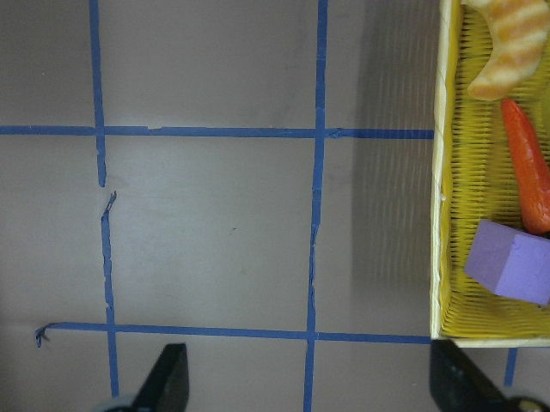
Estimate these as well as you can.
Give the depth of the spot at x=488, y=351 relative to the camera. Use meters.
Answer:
approx. 0.461 meters
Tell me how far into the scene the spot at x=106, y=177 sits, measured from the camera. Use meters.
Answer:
approx. 0.454 meters
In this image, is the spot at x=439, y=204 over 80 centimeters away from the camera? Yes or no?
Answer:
no
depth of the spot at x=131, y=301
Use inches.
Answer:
approx. 18.9 inches
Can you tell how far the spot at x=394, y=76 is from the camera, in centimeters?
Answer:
approx. 41.3 centimeters
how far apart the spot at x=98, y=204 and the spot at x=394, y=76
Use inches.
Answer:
approx. 14.0 inches
